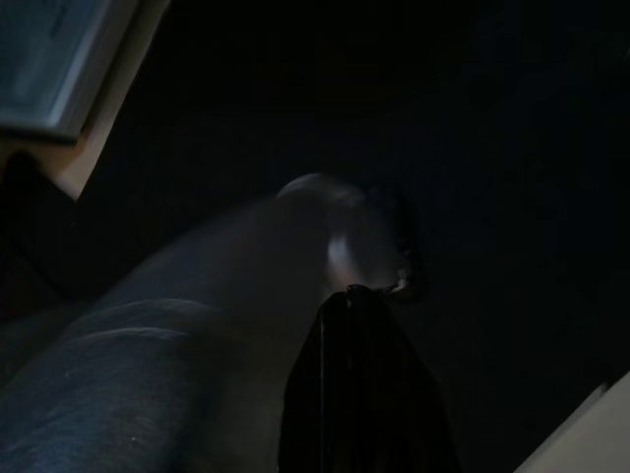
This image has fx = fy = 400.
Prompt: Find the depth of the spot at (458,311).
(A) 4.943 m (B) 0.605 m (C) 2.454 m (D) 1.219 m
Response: B

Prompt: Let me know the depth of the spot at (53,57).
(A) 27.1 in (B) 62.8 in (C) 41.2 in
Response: A

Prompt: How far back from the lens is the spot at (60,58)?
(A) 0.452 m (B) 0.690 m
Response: B

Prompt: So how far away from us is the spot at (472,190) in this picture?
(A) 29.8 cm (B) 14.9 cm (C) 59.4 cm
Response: C

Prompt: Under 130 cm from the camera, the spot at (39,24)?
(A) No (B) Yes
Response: B

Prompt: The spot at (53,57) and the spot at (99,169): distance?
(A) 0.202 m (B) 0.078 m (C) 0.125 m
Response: A

